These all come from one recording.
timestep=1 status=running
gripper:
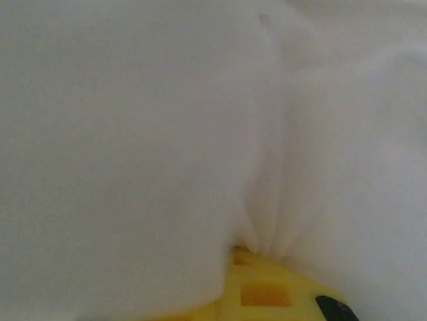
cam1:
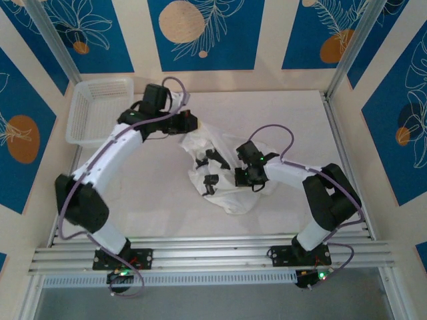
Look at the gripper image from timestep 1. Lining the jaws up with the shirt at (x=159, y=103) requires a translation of 0.018 m left and 0.042 m up.
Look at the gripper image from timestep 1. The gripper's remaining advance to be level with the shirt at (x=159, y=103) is 0.023 m.
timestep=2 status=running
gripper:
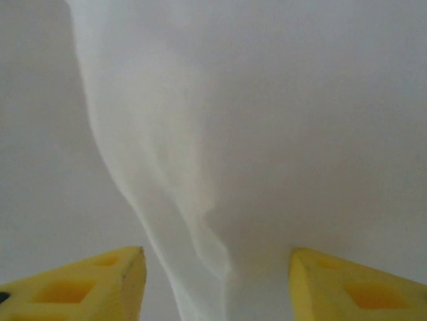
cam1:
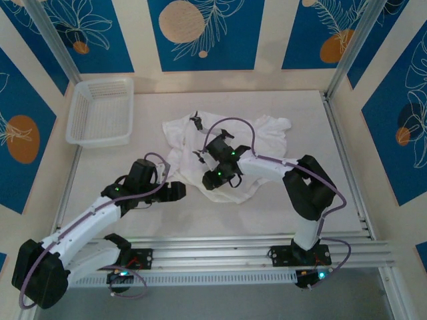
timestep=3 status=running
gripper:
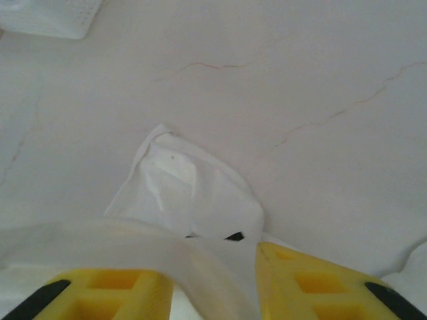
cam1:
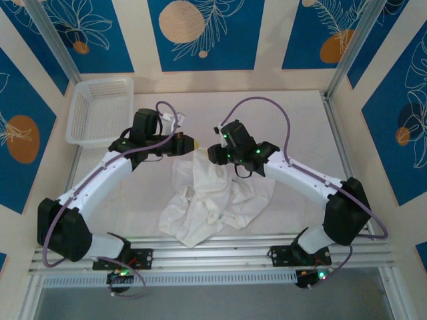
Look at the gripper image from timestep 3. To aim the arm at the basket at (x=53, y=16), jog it 0.214 m left and 0.087 m up.
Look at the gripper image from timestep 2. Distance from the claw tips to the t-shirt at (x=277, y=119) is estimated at 0.066 m.
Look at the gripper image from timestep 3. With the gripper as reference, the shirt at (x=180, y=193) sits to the left.
